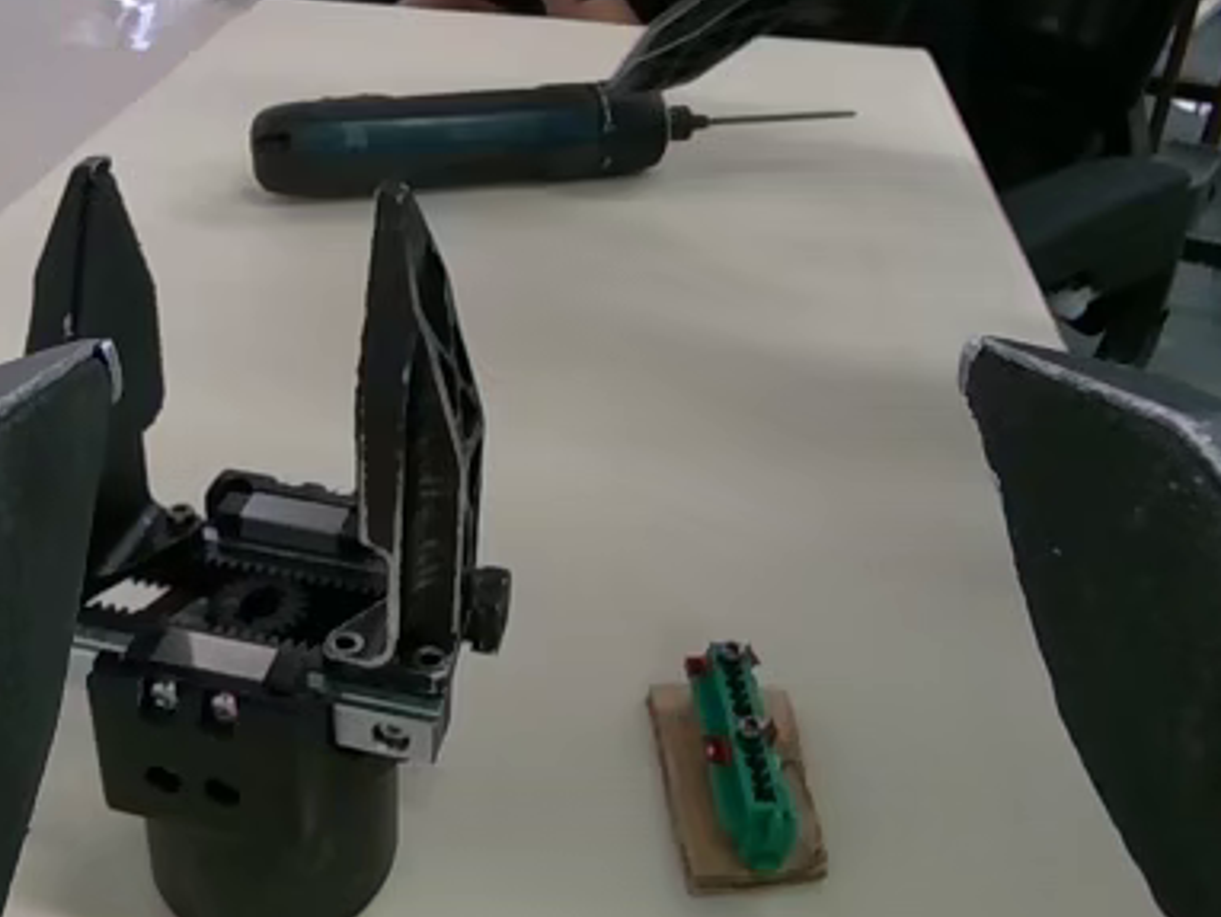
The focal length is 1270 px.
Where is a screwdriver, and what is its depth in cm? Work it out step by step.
Position in the image: (321, 148)
Edges: (550, 88), (555, 181)
Size in the image = sqrt((555 - 550)^2 + (181 - 88)^2) = 93 px
Real size ≈ 3.8 cm
Distance = focal length * real size / size in the image = 1270 * 3.8 / 93 = 51.9 cm
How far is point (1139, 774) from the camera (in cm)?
7.8
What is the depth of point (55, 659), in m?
0.086
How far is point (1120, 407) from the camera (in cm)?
7.9
